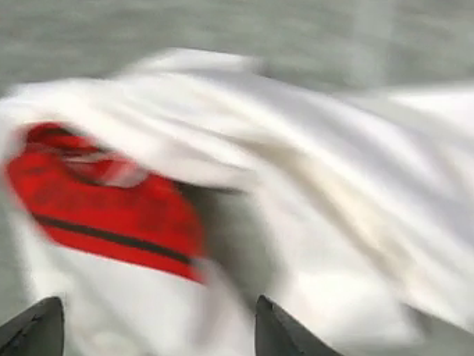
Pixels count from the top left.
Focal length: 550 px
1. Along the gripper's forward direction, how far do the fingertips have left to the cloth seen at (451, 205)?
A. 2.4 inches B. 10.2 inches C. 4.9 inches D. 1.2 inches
C
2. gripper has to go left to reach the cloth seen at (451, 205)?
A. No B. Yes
A
